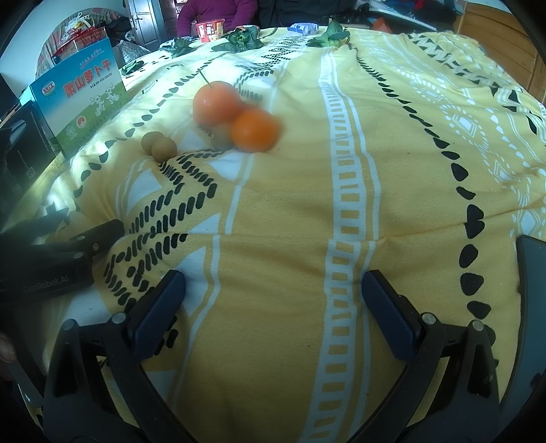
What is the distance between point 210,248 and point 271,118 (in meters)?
0.110

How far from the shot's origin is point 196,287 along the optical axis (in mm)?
97

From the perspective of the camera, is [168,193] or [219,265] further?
[168,193]

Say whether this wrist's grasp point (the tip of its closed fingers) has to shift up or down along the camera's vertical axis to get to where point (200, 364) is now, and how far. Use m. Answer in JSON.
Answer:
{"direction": "down", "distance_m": 0.026}

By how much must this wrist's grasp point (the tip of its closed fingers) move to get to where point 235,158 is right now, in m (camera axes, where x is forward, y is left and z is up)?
(0.019, 0.026, 0.079)

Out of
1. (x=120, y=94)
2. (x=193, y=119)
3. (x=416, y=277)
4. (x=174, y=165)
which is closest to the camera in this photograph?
(x=416, y=277)

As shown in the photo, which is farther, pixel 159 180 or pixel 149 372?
pixel 159 180

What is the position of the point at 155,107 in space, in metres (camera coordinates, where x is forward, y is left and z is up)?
(0.236, 0.162, 0.155)

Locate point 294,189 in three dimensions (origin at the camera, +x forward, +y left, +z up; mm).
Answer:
(120, -14, 16)

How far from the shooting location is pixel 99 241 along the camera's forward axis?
10.2 centimetres

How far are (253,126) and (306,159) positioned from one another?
47 millimetres

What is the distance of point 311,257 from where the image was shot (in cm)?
9.7

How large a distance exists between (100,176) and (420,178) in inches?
10.42

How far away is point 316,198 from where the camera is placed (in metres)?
0.114

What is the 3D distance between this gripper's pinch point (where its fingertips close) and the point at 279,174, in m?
0.063

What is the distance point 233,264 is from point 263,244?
18 mm

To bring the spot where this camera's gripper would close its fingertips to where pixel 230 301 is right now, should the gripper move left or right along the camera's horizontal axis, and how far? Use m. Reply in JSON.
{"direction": "left", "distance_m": 0.019}

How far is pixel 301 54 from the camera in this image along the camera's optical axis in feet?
1.088

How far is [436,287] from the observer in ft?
0.254

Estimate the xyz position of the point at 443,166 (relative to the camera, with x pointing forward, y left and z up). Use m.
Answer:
(0.106, -0.121, 0.035)

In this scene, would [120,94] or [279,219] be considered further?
[120,94]

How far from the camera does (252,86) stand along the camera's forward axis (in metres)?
0.212

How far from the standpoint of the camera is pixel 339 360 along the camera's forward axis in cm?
7.1

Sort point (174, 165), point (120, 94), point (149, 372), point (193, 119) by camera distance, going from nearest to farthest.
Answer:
point (149, 372), point (174, 165), point (193, 119), point (120, 94)

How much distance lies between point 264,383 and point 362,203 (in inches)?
3.93

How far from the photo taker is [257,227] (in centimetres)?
10.9

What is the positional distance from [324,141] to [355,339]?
0.429 ft
